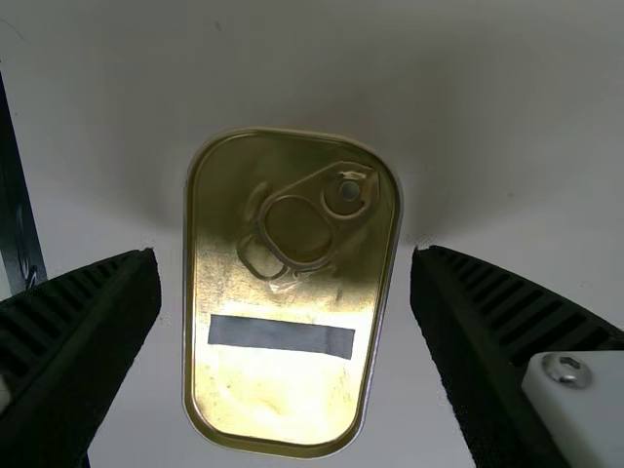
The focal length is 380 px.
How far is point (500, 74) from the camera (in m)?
0.130
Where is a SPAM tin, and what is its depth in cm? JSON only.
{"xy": [283, 389], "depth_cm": 11.8}
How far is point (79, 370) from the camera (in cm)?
7.4
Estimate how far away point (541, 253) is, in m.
0.149
